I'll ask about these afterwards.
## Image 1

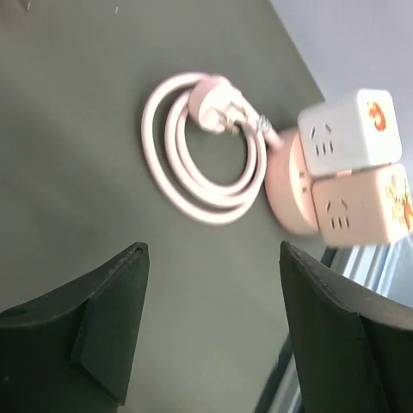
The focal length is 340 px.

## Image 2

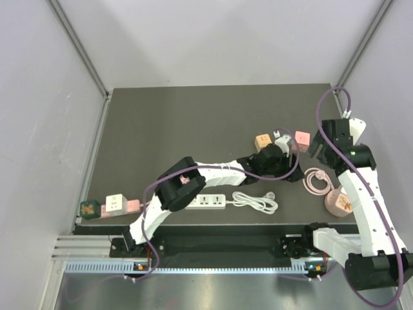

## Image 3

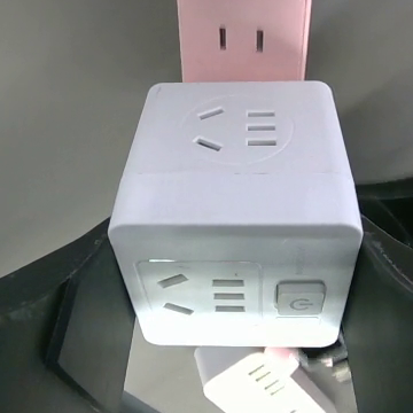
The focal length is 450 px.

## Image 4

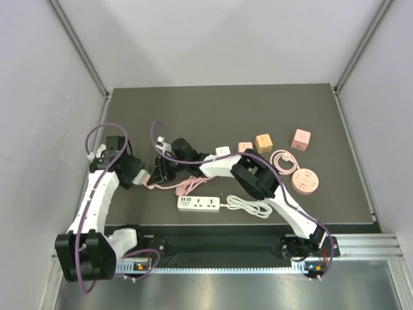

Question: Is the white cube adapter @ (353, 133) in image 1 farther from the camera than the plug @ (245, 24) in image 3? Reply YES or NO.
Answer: YES.

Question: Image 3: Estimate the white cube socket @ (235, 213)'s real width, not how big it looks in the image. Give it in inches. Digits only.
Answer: 2.3

